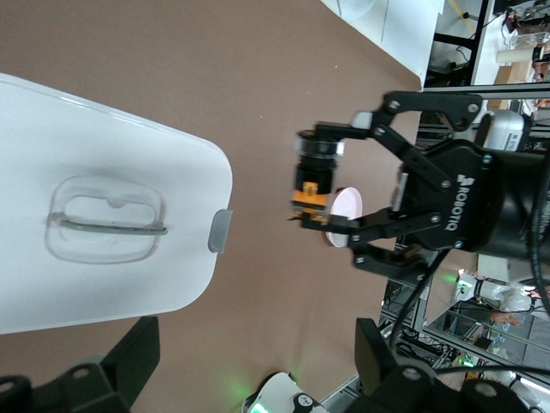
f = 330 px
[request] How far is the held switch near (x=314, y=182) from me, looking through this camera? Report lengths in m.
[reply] 0.236 m
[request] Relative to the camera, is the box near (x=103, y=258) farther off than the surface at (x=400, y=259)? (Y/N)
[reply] Y
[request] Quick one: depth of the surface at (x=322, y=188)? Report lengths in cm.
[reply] 23.7 cm
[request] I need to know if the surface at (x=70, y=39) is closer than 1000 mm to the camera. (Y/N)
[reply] Y
